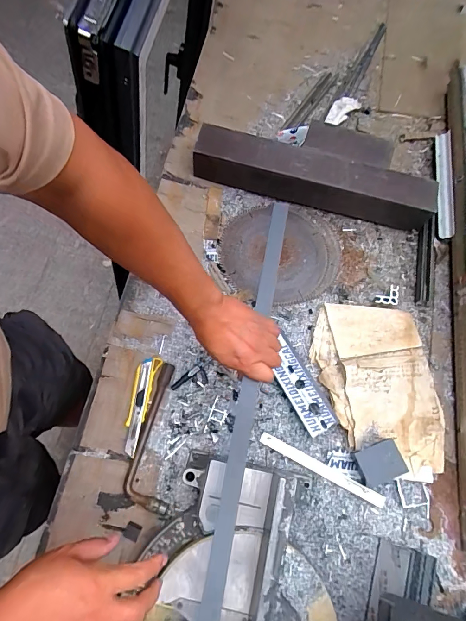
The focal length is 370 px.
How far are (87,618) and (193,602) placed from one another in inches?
7.99

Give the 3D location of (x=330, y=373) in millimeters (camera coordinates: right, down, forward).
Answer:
(193, 127, 721)

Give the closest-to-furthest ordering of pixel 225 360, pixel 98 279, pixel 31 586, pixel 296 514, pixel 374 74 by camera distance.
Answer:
pixel 31 586 < pixel 225 360 < pixel 296 514 < pixel 374 74 < pixel 98 279

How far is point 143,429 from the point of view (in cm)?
64.6

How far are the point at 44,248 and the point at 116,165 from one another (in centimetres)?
130.2

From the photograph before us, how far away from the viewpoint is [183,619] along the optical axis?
1.715 feet

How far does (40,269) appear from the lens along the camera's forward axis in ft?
4.817

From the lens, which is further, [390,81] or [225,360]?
[390,81]

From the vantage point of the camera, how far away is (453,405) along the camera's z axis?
705 millimetres

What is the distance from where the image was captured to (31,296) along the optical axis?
4.707 ft

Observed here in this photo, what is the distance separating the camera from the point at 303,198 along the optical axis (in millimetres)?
824

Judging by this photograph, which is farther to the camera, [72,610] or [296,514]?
[296,514]

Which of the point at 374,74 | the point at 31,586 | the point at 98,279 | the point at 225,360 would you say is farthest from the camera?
the point at 98,279

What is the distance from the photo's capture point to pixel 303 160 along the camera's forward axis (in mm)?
782

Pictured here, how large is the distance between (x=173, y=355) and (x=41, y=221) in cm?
111.5

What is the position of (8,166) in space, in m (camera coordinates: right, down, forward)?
(-0.165, -0.106, 0.273)

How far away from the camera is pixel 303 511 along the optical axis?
24.32 inches

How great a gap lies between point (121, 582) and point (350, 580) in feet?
1.299

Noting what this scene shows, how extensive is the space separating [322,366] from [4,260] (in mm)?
1383

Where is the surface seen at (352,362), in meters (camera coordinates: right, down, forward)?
(0.234, 0.104, 0.714)

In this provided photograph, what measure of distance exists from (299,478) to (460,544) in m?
0.295

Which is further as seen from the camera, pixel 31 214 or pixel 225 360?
pixel 31 214

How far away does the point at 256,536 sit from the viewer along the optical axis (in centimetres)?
54.1
